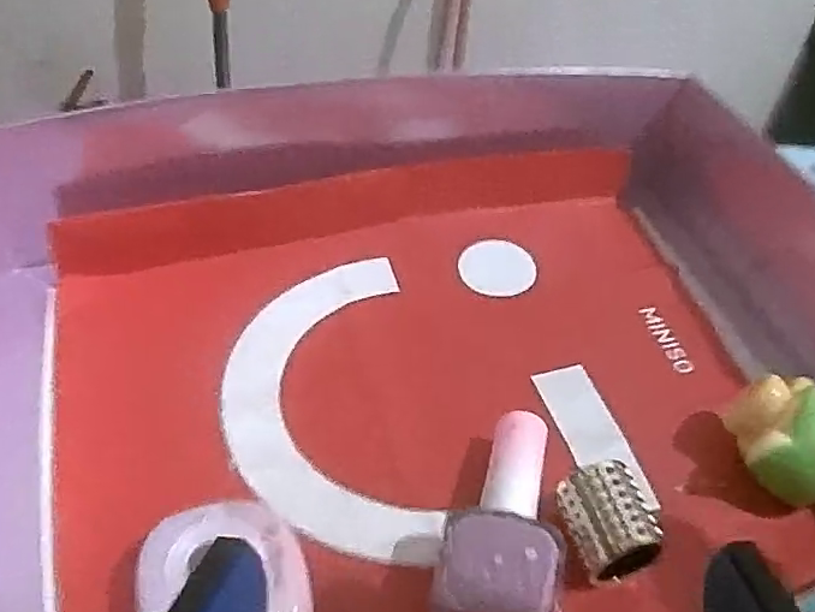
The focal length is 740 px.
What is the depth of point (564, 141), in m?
0.327
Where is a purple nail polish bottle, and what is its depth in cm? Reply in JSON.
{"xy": [497, 576], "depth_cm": 19.2}
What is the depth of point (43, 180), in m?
0.245
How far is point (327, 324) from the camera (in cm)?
27.5
